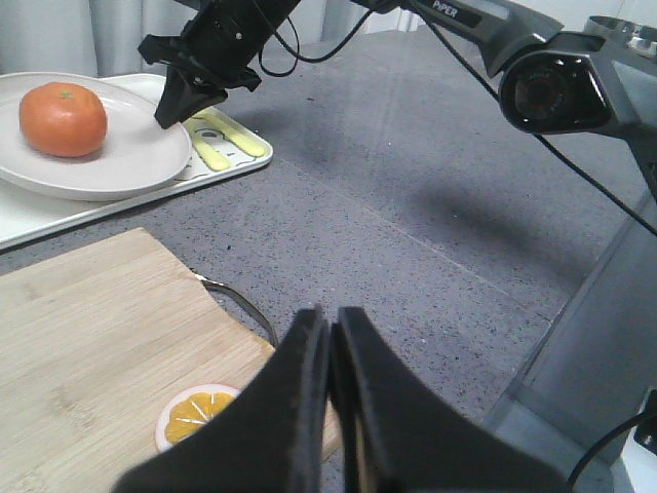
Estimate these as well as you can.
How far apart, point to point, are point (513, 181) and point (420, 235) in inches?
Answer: 8.2 inches
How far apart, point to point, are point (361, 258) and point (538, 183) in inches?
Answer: 12.4 inches
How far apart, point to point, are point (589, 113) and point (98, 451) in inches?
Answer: 14.9 inches
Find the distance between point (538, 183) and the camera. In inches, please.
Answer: 25.6 inches
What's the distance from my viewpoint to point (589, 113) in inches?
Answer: 14.2 inches
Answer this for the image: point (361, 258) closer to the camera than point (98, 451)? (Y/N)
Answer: N
